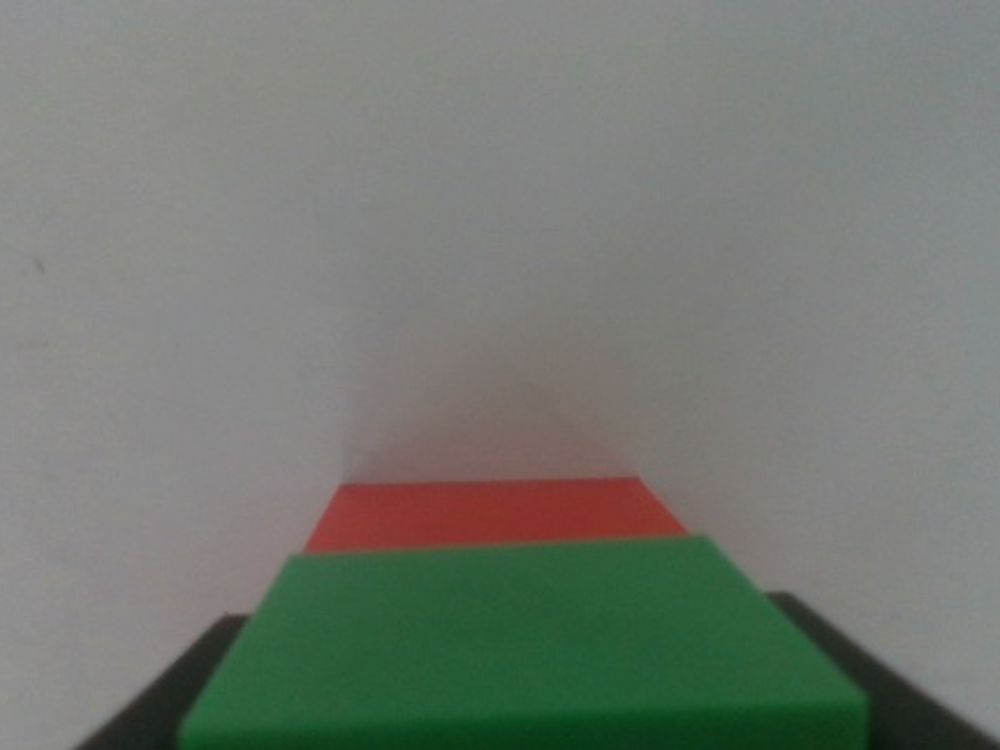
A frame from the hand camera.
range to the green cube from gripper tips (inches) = 1.2
